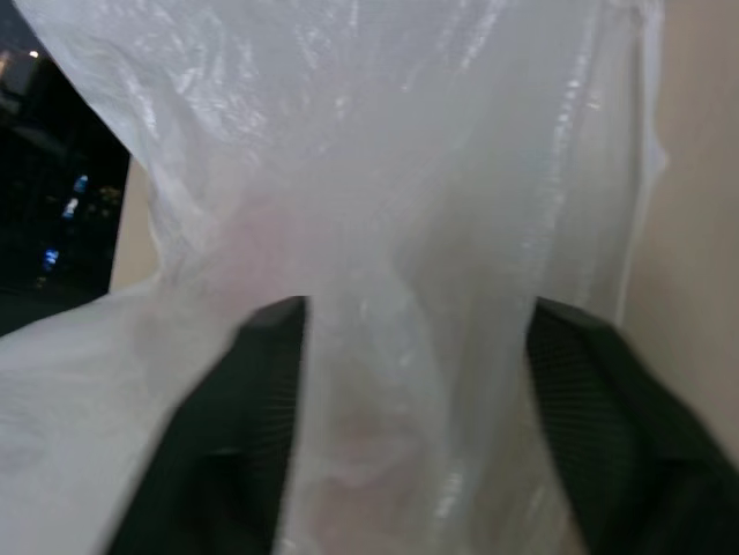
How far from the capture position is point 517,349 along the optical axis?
0.089 metres

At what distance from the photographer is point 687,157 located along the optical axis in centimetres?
9.2

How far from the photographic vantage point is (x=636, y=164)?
96 millimetres

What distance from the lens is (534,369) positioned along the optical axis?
0.285 ft

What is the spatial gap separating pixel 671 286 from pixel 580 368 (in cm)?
2.9

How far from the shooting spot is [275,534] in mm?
73

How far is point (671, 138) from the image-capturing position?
0.094 metres

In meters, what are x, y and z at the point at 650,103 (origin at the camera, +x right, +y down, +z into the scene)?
(0.060, -0.037, 0.096)

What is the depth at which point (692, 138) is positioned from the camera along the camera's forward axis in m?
0.092

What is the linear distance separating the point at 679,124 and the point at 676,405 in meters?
0.061

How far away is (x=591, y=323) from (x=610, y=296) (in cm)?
2.0

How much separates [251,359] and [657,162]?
0.090 m

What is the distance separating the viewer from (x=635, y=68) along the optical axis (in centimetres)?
9.8

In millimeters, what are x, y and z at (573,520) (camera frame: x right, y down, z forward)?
(35, 41, 76)

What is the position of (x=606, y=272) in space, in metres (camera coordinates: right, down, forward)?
(0.049, -0.001, 0.094)

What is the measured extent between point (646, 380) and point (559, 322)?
17 mm

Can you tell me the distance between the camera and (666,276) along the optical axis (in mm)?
87
